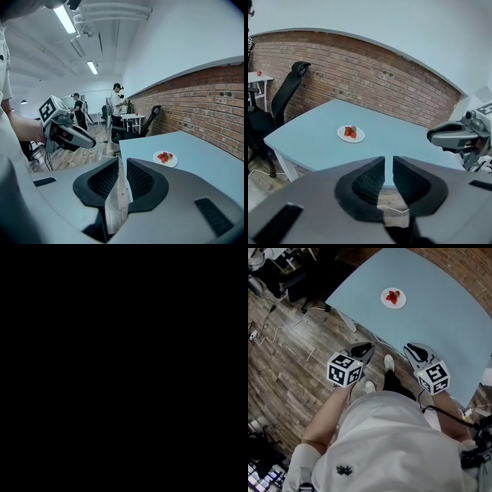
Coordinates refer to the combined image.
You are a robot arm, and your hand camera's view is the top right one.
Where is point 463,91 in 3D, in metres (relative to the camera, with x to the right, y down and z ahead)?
(1.151, -0.369, 0.671)

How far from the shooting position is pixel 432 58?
0.583m

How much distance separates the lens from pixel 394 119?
3.111 feet

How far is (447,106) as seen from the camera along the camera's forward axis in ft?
2.916

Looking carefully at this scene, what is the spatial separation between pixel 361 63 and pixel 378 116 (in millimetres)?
569

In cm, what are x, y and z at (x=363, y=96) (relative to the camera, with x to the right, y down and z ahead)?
(-8.1, -28.2, 93.7)

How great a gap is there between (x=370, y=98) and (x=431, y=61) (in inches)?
29.38

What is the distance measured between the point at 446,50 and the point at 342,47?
111.0 cm

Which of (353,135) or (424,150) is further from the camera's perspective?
(424,150)

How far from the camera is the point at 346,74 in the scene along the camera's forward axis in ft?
2.817

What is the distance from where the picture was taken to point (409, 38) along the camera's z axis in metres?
0.539

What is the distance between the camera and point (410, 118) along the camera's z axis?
0.998m

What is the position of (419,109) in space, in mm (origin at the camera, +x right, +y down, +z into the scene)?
(595, -145, 944)

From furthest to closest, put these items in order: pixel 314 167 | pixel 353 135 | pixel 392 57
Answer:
pixel 392 57 > pixel 353 135 > pixel 314 167

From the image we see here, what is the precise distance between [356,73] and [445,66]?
961mm

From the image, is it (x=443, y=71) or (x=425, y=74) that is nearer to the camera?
(x=443, y=71)

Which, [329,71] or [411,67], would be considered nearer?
[411,67]

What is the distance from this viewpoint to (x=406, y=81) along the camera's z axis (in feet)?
2.710

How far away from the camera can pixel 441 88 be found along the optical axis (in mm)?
796

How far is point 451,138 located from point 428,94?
97.1 cm

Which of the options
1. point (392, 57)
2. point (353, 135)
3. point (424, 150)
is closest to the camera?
point (353, 135)

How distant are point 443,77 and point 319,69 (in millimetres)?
1387

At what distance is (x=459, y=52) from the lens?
0.474 metres
